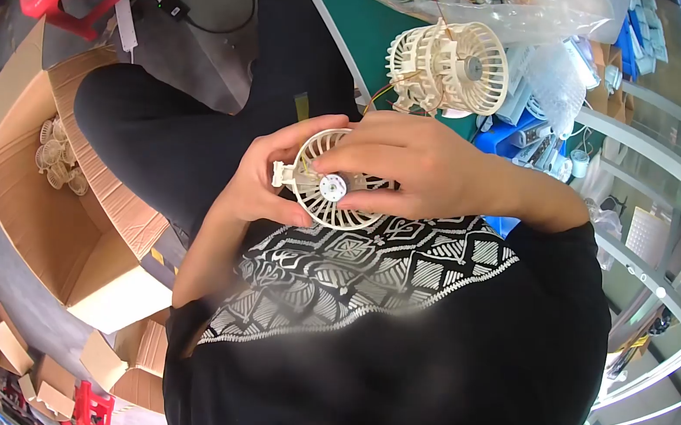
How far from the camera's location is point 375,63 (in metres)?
0.240

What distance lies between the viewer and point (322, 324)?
0.225 m

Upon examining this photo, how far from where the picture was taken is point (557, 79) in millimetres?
252

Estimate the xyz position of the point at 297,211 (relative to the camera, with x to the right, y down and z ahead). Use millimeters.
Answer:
(-34, -1, 209)

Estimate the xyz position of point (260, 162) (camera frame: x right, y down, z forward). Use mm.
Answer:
(-72, -45, 231)

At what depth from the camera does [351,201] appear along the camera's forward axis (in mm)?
218

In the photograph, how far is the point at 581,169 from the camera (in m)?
0.454

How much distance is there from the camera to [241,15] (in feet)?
2.190

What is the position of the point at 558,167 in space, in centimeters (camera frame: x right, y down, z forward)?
(39.5, -9.0, 35.9)

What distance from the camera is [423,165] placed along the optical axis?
16.6 cm

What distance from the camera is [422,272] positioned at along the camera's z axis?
9.23 inches

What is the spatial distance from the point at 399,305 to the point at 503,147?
0.314 metres

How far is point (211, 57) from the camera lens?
0.672 metres
